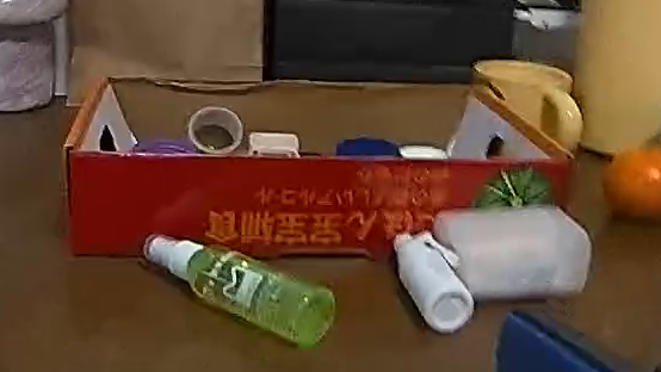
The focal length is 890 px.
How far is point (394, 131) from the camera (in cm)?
78.2
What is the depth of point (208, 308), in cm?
50.0
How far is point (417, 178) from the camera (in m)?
0.553
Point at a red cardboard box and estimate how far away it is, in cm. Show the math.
Pixel: (271, 206)
Edges: (65, 166), (570, 173)
Size in the image = sqrt((570 - 65)**2 + (173 - 166)**2) = 505 px
Real size ~ 32.8 cm
Distance from the camera = focal length * real size / size in the image = 890 * 32.8 / 505 = 57.8 cm
